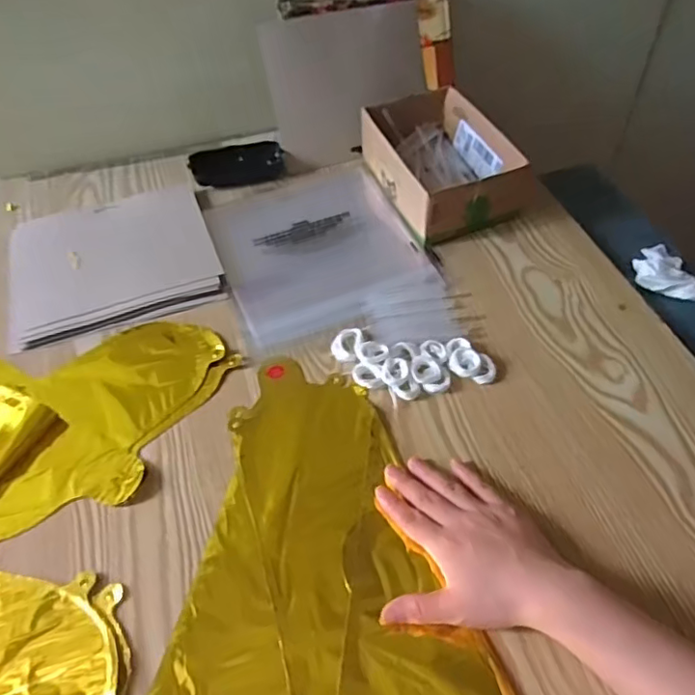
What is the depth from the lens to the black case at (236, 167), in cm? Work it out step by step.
Edges: (190, 171), (284, 160)
Real size parallel to the image plane ≈ 11.6 cm
Size in pixels = √((284 − 190)² + (171 − 160)²) = 95 px
Focal length ≈ 580 px
Distance = focal length × real size ÷ size in pixels = 580 × 11.6 ÷ 95 = 70.8 cm
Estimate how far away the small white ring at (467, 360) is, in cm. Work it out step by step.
Edges: (448, 362), (481, 362)
Real size parallel to the image plane ≈ 3.0 cm
Size in pixels = 481 − 448 = 33 px
Distance = focal length × real size ÷ size in pixels = 580 × 3.0 ÷ 33 = 52.7 cm
